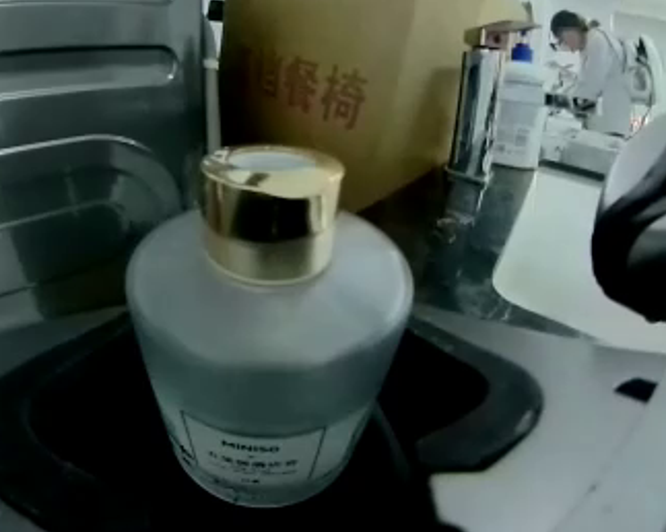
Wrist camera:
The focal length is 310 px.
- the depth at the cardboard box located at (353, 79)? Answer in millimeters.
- 400 millimeters
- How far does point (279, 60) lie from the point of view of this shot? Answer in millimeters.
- 445 millimeters
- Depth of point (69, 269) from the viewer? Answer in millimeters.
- 300 millimeters
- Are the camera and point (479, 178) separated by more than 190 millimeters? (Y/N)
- Y
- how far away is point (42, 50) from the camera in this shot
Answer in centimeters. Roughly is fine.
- 16 centimeters
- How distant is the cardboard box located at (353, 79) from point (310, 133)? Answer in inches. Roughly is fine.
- 5 inches
